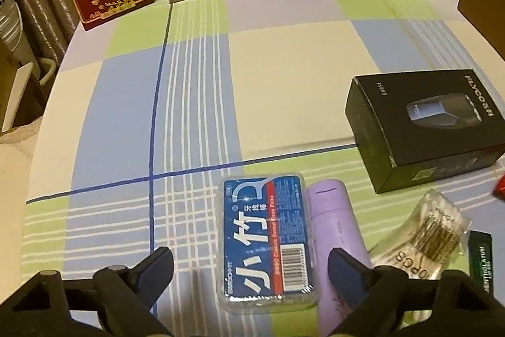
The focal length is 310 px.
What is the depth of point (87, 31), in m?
0.361
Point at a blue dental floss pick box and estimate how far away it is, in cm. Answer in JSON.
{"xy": [265, 254], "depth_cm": 17.2}
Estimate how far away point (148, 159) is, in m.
0.247
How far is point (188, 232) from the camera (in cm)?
21.4
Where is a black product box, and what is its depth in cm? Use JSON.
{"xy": [420, 127], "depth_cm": 19.3}
